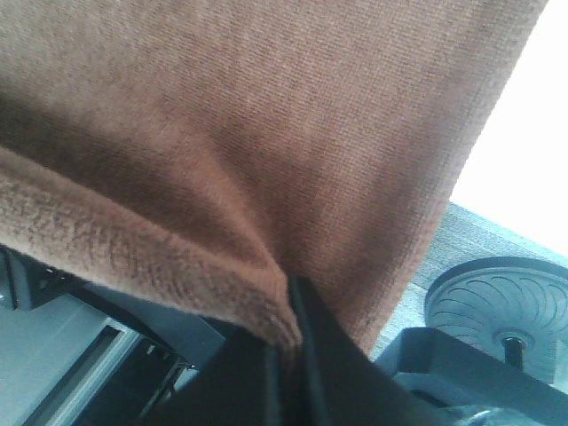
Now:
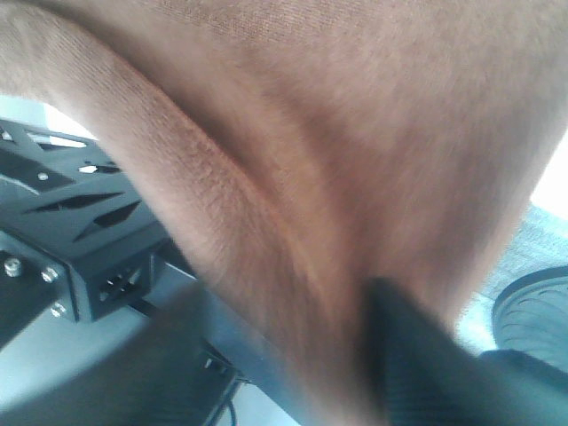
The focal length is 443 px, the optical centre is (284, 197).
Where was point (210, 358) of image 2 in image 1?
[153, 345]
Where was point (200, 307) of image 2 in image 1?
on the gripper
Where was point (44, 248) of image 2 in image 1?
out of view
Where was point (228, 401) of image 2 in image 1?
[170, 386]
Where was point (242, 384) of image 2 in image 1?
[184, 370]
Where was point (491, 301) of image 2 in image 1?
[424, 290]
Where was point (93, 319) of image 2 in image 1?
[32, 305]
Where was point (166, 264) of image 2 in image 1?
hidden
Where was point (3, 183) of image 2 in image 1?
out of view
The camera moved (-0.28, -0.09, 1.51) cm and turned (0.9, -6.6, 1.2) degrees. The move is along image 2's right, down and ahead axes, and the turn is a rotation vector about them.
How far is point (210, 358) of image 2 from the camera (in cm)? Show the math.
Same point in image 1: (153, 345)
Lens distortion: small
With the camera's turn undone = (153, 345) rotated by (-0.9, 6.6, -1.2) degrees = (209, 351)
Disparity in y = 351 - 358 = -7 px, too small to triangulate
Depth ~ 36.4 cm
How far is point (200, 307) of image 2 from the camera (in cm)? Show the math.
Same point in image 1: it moves with the camera, so can't triangulate
Depth ~ 10.8 cm
